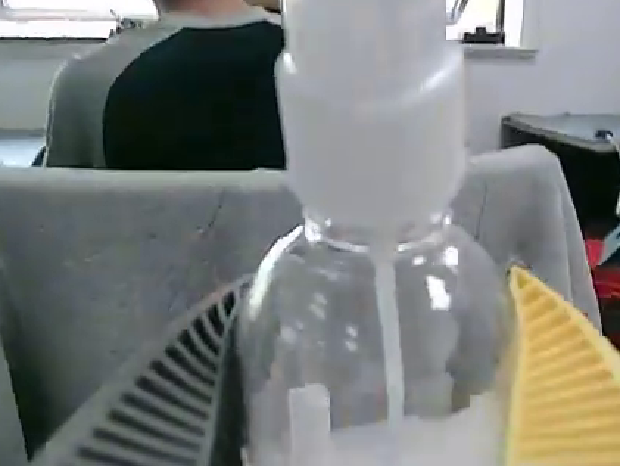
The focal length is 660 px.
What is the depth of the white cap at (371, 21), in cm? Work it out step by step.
Actual span ≈ 2.0 cm
Edges: (285, 27), (445, 16)
Apparent span = √((445 − 285)² + (27 − 16)²) = 160 px
Distance = focal length × actual span / apparent span = 660 × 2.0 / 160 = 8.2 cm
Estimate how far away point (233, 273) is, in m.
0.49
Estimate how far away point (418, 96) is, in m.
0.08
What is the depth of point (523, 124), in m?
2.75
